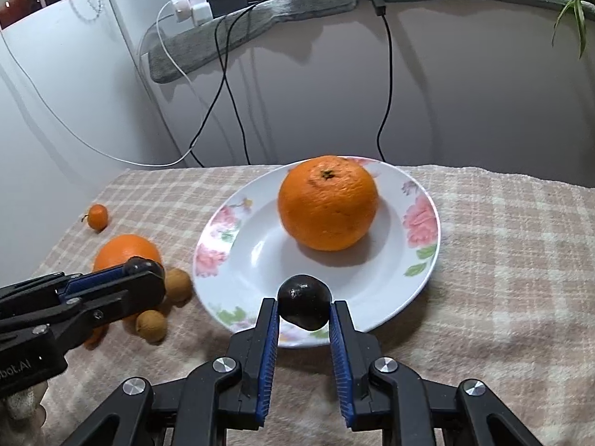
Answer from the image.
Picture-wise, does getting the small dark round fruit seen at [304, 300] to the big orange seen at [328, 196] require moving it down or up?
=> up
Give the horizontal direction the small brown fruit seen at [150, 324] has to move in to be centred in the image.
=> right
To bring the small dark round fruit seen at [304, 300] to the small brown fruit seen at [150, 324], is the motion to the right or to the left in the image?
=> left
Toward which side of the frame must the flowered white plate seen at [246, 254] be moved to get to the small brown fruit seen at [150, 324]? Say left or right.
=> left
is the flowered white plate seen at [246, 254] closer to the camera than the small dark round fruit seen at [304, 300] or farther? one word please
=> farther
